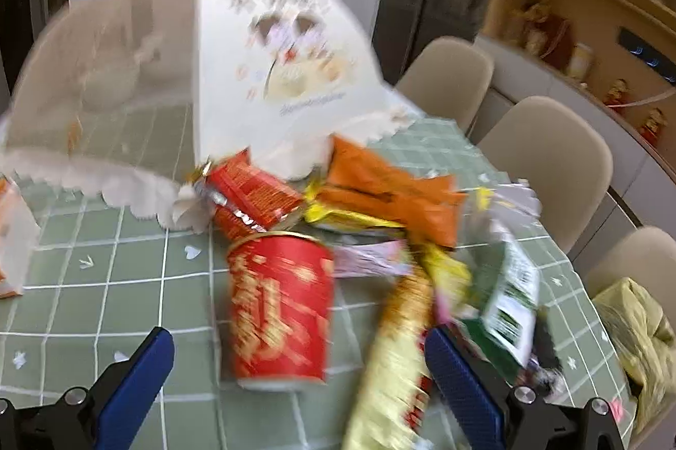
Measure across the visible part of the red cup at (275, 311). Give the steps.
Physical size ≈ 5.5 cm
Edges: (231, 311), (328, 311)
Apparent size = 328 - 231 = 97 px
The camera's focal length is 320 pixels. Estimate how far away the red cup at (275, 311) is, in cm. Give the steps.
Depth = focal length · physical size / apparent size = 320 · 5.5 / 97 = 18.1 cm
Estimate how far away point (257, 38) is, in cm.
28.8
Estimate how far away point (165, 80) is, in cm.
25.7
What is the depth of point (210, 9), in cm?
24.5
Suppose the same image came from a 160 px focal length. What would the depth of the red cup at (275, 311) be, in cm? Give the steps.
Depth = focal length · physical size / apparent size = 160 · 5.5 / 97 = 9.1 cm
